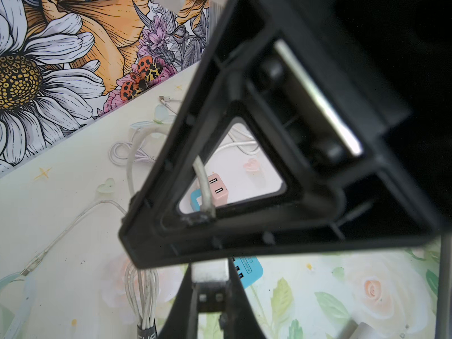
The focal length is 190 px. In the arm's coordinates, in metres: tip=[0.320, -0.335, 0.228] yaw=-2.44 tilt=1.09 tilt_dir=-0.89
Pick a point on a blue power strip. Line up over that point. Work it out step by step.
Blue power strip: at (247, 265)
Spot straight below the gripper: (212, 271)
Gap right in the image ≈ 0.058 m
Gap up in the image ≈ 0.036 m
Image right, in the arm's axes = (cos(yaw), sin(yaw)) = (cos(-2.44), sin(-2.44)) = (-0.764, -0.645)
Image up, in the arm's axes = (-sin(yaw), cos(yaw)) = (0.645, -0.764)
Move = gap right · image right + gap up · image up = 0.058 · (-0.764, -0.645) + 0.036 · (0.645, -0.764) = (-0.021, -0.065) m
Goal = tip + move = (0.320, -0.335) + (-0.021, -0.065) = (0.299, -0.400) m
Distance to move = √((-0.021)² + (-0.065)²) = 0.068 m
Already lined up (within 0.02 m)? 0.068 ≥ 0.02, so no
